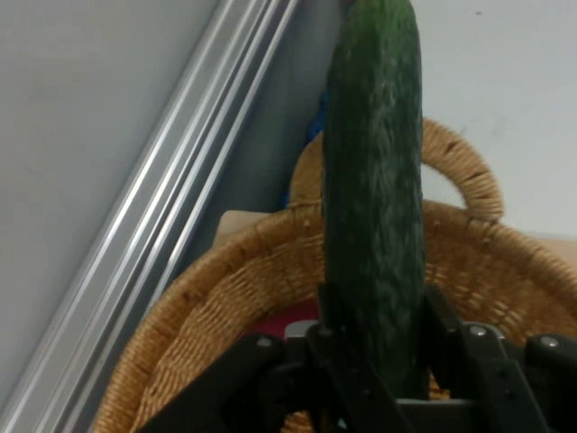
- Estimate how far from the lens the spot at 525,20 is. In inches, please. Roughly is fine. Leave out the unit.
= 16
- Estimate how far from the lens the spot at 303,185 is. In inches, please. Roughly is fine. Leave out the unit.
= 11
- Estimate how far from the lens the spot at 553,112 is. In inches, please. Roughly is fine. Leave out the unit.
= 15
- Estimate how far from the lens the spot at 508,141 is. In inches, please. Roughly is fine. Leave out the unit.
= 15
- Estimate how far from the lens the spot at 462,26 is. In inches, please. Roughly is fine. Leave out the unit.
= 17
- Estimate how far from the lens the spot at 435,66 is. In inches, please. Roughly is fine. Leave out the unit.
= 17
